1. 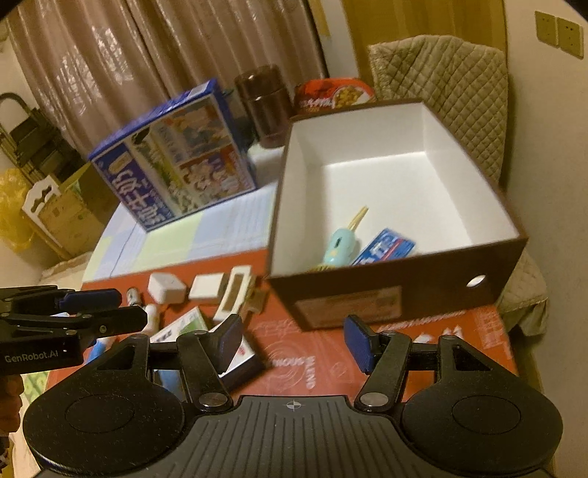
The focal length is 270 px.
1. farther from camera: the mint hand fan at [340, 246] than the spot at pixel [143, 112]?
no
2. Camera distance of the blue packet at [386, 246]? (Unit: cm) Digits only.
32.3
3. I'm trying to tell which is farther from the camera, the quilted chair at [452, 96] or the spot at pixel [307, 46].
spot at pixel [307, 46]
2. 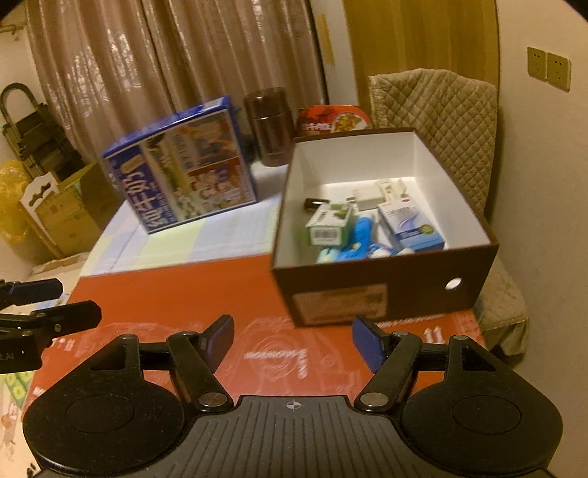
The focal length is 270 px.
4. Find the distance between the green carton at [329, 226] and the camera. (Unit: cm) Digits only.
37.8
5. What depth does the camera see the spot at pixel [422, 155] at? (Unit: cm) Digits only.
45.2
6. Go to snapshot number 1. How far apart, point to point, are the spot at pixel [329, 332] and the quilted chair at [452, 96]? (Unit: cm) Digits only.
68.1
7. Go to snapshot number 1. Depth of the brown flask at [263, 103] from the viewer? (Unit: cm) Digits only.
55.0
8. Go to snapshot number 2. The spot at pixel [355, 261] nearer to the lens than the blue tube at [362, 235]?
yes
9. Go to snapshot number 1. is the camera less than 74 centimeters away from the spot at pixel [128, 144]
yes
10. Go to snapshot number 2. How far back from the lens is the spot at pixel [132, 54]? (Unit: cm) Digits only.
109.4
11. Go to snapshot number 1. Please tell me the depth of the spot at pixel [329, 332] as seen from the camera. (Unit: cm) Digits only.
31.1
